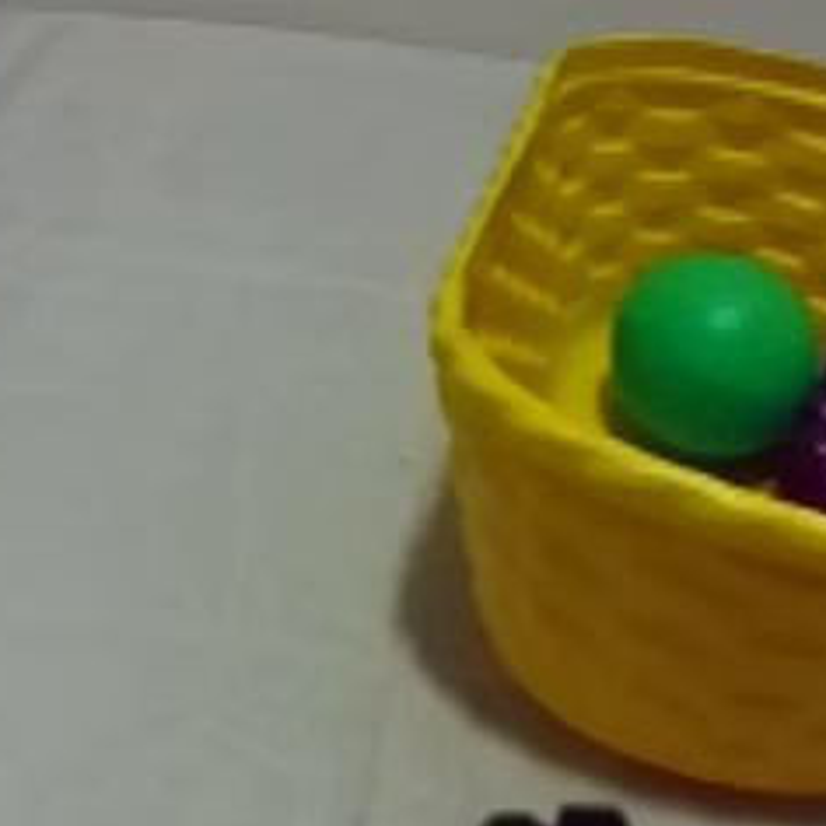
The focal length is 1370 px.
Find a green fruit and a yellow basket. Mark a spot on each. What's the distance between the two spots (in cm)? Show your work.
Green fruit: pixel (719, 348), depth ≈ 39.6 cm
Yellow basket: pixel (775, 645), depth ≈ 29.0 cm
Difference across the image ≈ 7.9 cm
Depth difference = 39.6 - 29.0 = 10.6 cm
Straight-line distance = sqrt(difference across the image^2 + depth difference^2) = sqrt(7.9^2 + 10.6^2) = 13.2 cm
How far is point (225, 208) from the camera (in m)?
0.491
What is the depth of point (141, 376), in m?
0.414
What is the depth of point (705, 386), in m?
0.398
